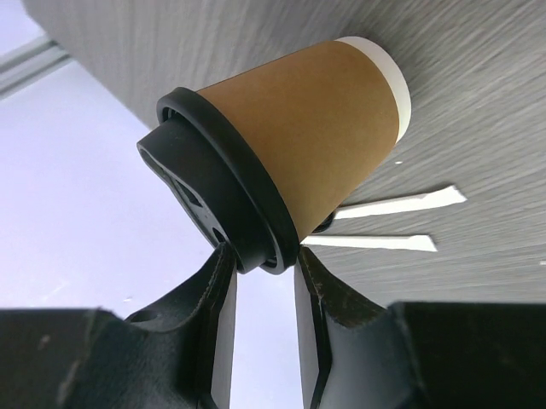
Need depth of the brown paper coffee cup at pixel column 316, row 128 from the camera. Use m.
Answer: 0.124 m.
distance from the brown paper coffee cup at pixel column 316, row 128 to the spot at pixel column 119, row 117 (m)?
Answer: 0.414 m.
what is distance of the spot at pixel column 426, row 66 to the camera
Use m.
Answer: 0.156 m.
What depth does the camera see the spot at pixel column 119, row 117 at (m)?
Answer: 0.456 m.
